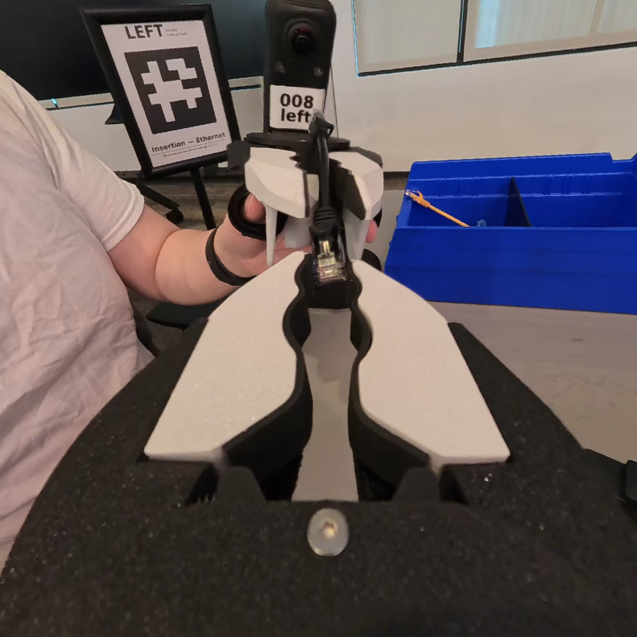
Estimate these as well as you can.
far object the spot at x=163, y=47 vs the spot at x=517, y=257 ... The spot at x=163, y=47
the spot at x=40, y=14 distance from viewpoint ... 1.474 meters
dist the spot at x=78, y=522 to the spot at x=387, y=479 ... 0.054 meters
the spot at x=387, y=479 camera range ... 0.077 meters
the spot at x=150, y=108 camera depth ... 0.728 meters
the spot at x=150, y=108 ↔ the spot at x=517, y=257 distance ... 0.789 meters
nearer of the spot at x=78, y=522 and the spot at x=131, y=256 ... The spot at x=78, y=522
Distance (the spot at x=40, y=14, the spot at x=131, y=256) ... 1.903 meters
